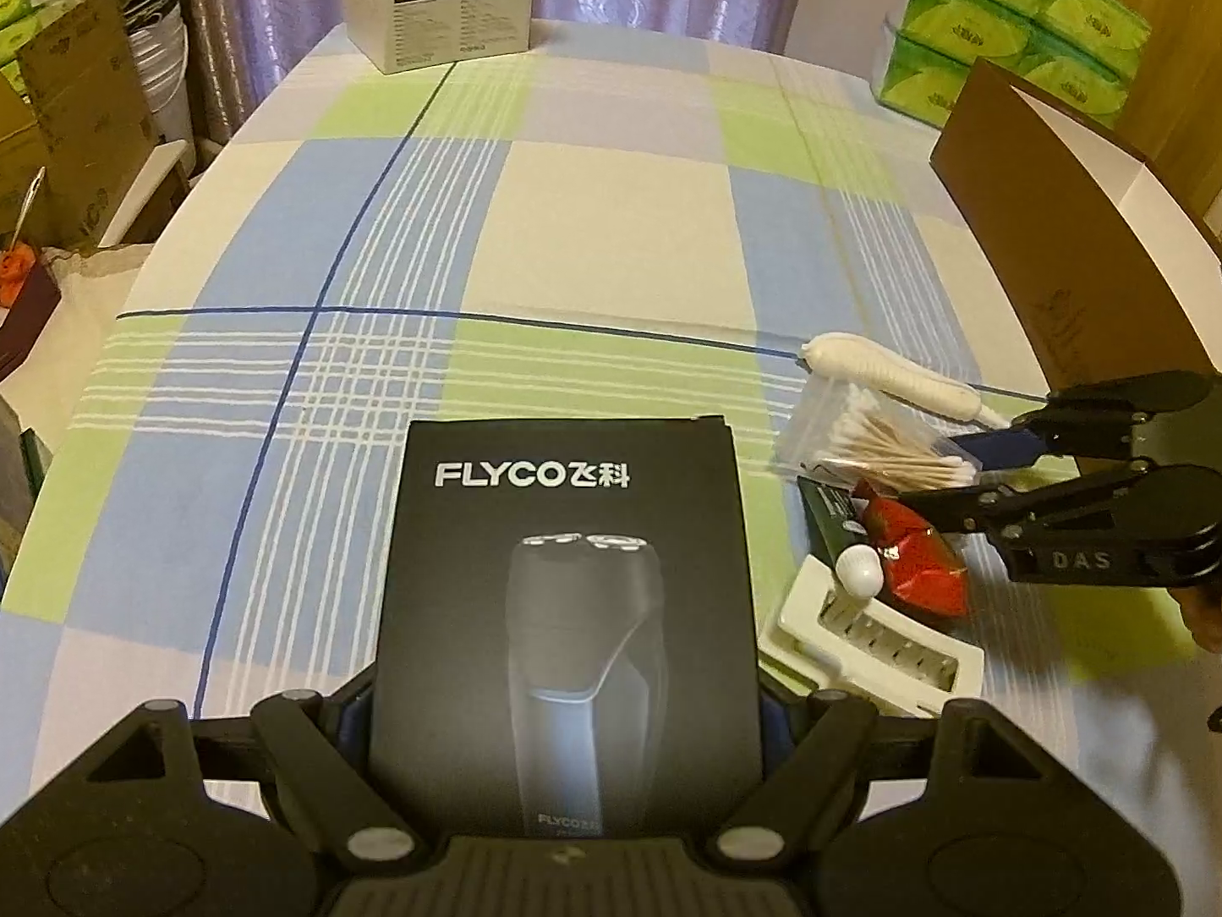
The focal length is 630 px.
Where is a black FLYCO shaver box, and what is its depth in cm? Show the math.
Position in the image: (567, 612)
Edges: (381, 631), (753, 626)
Size in the image = √((753 − 381)² + (631 − 626)²) = 372 px
True size ≈ 7.4 cm
Distance = focal length × true size ÷ size in the image = 630 × 7.4 ÷ 372 = 12.5 cm
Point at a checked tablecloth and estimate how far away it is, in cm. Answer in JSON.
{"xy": [615, 216], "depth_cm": 33.5}
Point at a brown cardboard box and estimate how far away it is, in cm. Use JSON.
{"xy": [1071, 248], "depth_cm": 27.5}
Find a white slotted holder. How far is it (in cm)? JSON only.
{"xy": [875, 639], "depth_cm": 20.2}
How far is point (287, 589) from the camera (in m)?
0.217
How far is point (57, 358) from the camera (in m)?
0.592
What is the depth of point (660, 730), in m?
0.111
